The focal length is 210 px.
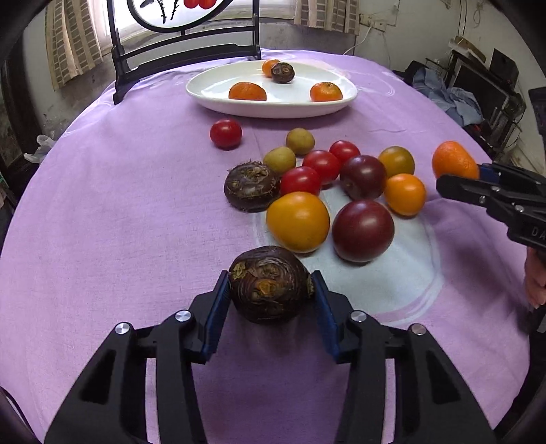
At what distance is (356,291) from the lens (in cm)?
12.1

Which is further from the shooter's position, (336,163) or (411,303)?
(336,163)

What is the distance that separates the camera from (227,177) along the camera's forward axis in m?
0.154

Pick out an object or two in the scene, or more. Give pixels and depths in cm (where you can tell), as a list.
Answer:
- dark brown water chestnut [270,284]
- white plate [273,102]: 18.4 cm

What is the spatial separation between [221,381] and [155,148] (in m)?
0.228

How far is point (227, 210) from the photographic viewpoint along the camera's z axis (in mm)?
155

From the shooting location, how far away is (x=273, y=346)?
0.339 ft

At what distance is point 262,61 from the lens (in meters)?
0.322

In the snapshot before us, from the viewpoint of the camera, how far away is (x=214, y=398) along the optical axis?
0.084m

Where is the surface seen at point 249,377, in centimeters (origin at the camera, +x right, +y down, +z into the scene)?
(-1.1, 8.4, 9.2)

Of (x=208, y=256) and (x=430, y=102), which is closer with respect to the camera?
(x=208, y=256)

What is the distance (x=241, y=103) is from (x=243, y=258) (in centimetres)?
16.1

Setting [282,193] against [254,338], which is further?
[282,193]

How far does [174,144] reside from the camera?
20.3cm

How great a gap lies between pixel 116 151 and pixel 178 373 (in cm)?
26.1

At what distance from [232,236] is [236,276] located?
42mm

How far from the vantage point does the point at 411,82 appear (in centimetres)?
75.4

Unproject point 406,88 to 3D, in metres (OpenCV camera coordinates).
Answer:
(0.353, -0.351, 0.369)
